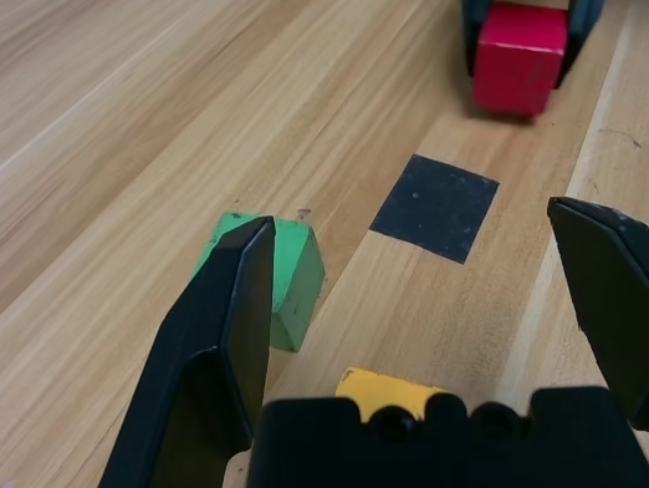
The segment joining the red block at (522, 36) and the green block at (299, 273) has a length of 16.3 cm.
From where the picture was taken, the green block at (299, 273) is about 19.5 cm away.
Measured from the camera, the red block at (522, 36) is 24.6 cm away.
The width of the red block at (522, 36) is 4.1 cm.
